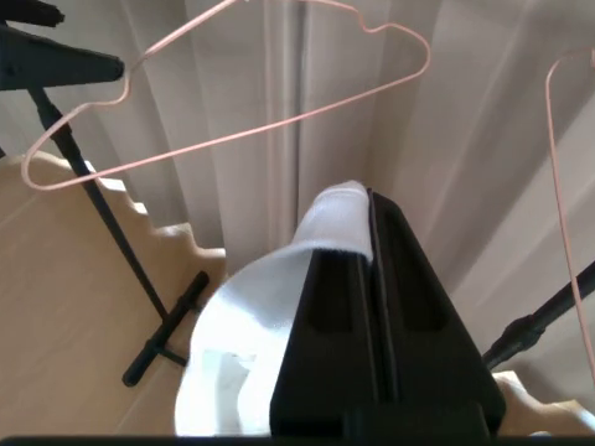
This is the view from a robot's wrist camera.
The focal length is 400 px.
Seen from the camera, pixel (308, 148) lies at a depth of 0.772 meters.
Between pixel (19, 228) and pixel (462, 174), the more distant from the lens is pixel (19, 228).
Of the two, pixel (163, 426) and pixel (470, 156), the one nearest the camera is pixel (470, 156).
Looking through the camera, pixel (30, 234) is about 1.542 meters away.
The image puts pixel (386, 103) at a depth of 0.666 meters.
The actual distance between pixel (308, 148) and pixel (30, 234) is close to 1.268 meters.
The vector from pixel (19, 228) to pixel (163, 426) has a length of 0.935 meters.
